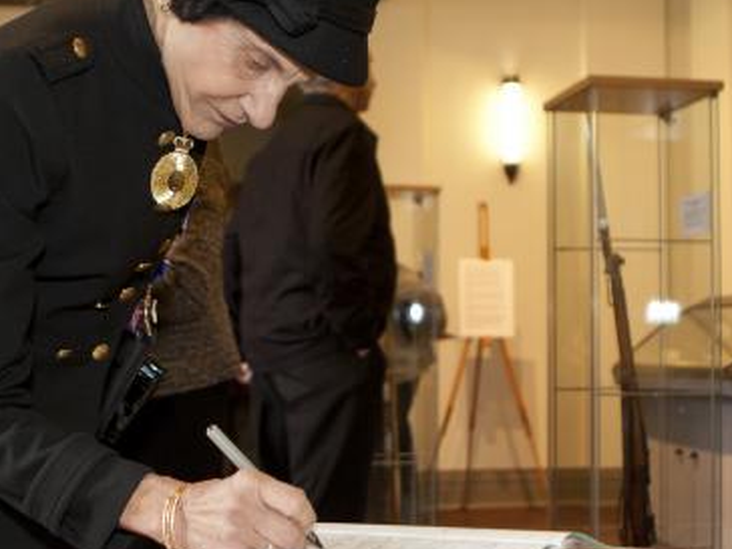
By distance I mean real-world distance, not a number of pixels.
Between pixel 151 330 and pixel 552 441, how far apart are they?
2.96 meters

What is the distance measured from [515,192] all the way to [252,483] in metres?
7.05

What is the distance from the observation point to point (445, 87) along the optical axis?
7.91m

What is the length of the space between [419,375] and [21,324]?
17.1ft

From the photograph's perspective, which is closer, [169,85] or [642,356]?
[169,85]

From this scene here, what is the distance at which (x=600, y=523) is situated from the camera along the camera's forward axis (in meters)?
3.84

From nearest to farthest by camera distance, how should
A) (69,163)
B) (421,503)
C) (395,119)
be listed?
(69,163), (421,503), (395,119)

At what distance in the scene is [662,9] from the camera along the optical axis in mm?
7840

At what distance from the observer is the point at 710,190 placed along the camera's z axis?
3.92m

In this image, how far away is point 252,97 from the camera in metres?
1.15

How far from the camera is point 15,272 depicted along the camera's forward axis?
3.54ft

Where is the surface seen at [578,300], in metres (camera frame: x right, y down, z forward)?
(0.66, 0.08, 3.98)

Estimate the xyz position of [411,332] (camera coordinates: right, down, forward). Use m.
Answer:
(0.22, 0.28, 6.14)

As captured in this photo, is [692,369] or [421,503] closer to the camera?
[692,369]

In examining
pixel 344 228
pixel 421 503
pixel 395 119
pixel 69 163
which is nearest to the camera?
pixel 69 163

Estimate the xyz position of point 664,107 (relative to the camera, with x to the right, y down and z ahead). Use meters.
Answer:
(0.92, -0.52, 3.94)

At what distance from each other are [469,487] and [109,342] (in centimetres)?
647

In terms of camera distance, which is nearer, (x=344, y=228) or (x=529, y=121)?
(x=344, y=228)

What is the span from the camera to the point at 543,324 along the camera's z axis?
7.91 m

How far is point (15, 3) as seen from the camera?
7650 mm

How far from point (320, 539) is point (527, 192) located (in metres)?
6.96

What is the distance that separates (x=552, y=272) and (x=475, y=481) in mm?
3660

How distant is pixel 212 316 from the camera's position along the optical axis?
73.0 inches
